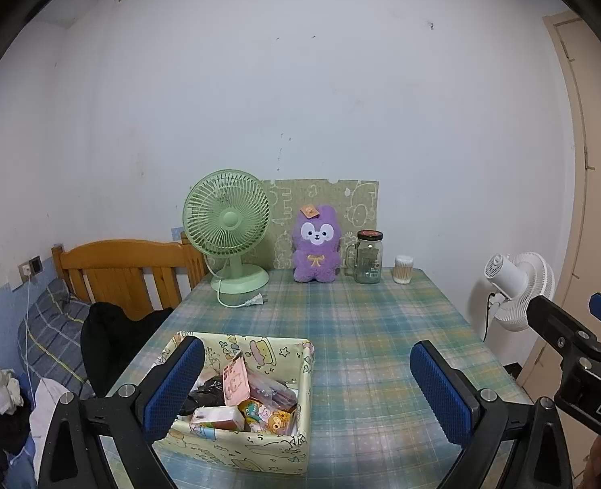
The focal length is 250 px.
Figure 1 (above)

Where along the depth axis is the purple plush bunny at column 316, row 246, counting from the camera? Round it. 68 centimeters
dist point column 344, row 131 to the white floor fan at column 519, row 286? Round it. 75 centimeters
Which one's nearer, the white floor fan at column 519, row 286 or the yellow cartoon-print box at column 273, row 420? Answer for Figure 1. The yellow cartoon-print box
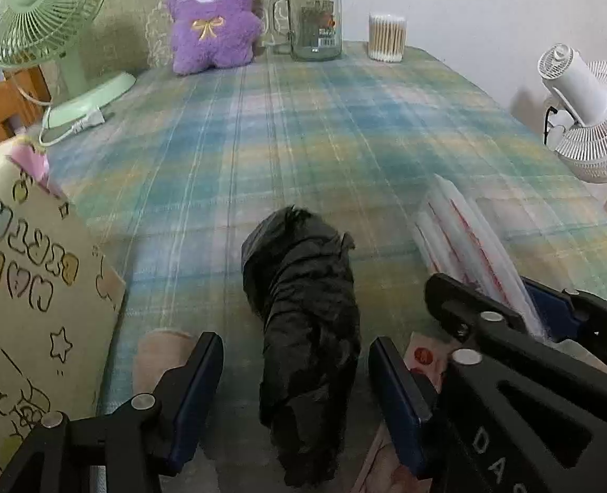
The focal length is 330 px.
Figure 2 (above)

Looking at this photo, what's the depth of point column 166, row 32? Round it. 43 centimeters
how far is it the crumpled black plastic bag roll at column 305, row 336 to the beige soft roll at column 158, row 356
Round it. 6 centimeters
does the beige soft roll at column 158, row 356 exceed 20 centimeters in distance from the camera No
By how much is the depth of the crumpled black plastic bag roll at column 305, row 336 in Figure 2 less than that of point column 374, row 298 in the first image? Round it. 51 centimeters
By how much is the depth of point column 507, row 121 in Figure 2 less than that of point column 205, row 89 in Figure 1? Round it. 36 centimeters
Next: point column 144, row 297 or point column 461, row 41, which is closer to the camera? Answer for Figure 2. Point column 144, row 297
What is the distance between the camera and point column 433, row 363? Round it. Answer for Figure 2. 12 centimeters
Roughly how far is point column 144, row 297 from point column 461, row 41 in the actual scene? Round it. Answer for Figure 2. 67 centimeters
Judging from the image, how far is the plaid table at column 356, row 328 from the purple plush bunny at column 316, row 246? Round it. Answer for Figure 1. 27 centimeters
